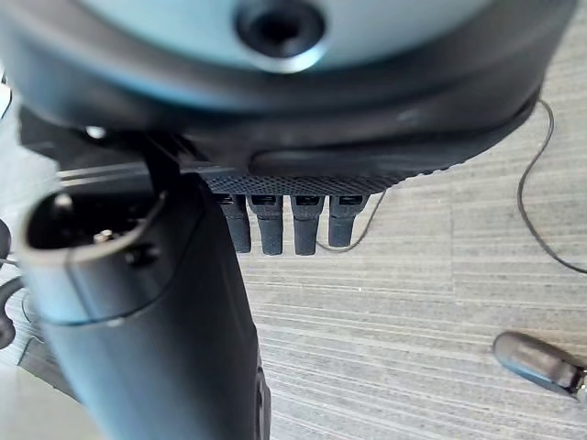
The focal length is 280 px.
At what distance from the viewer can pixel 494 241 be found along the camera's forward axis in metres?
0.540

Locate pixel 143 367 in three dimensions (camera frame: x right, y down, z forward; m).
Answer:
(-0.027, 0.025, 0.050)

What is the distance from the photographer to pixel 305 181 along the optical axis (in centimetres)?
8.9

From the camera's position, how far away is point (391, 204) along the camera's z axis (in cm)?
65.1

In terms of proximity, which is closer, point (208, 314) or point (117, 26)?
point (117, 26)

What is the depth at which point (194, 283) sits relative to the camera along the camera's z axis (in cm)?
5.8

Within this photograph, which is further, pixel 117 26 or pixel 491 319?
pixel 491 319

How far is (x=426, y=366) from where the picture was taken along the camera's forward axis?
56.2 cm

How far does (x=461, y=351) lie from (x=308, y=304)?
0.342m

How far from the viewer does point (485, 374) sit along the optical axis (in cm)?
50.8

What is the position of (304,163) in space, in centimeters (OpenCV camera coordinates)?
(0.3, -1.6, 6.4)

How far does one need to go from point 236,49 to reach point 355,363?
2.283 feet

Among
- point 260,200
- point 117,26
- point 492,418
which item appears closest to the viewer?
point 117,26

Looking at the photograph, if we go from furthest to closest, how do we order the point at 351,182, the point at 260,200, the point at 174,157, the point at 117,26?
the point at 260,200 > the point at 351,182 > the point at 174,157 > the point at 117,26

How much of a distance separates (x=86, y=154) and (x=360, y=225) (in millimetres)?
663

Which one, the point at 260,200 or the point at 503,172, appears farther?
the point at 503,172

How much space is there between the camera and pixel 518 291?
1.663 feet

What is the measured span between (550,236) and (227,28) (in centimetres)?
66.8

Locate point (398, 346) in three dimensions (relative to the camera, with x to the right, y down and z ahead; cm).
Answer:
(22.9, 24.9, 59.5)

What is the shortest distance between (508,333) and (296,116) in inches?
24.71

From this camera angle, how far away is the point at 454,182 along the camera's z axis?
59.1 cm

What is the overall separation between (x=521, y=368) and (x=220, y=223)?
61.5 cm

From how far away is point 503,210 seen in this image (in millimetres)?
540
